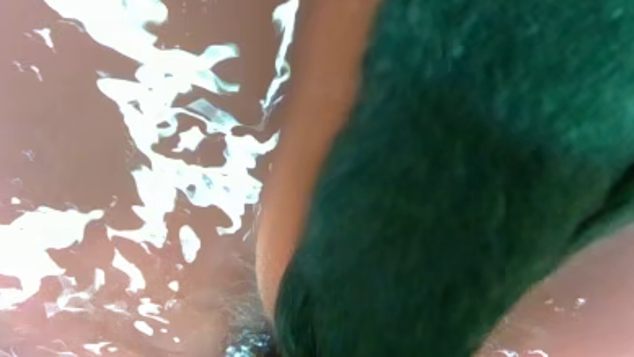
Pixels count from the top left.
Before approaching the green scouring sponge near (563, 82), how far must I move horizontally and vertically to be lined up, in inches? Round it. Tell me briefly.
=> Go 1 inch to the right and 2 inches up.
